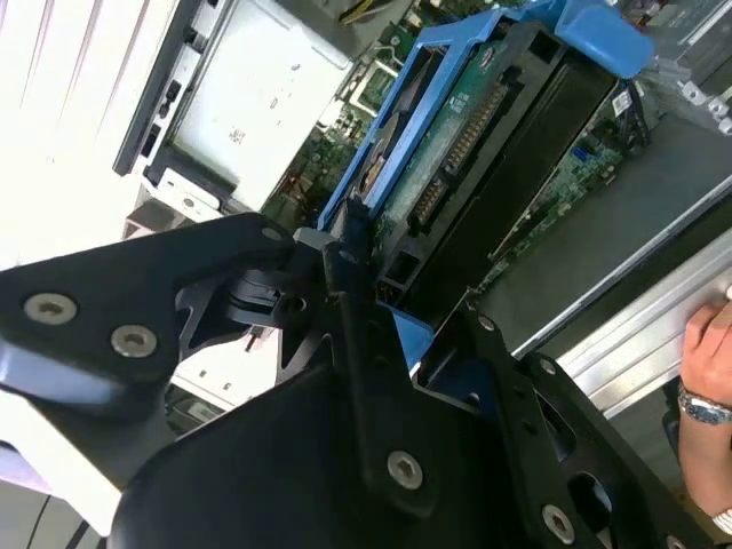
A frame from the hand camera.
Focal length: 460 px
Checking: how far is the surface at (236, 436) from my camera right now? about 6.6 centimeters
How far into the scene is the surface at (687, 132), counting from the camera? about 36.5 centimeters
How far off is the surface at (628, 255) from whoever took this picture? about 32.4 centimeters
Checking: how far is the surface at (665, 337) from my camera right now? about 55.4 centimeters
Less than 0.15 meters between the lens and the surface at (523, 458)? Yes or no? yes
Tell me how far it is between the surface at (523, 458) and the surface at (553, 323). about 30.2 centimeters
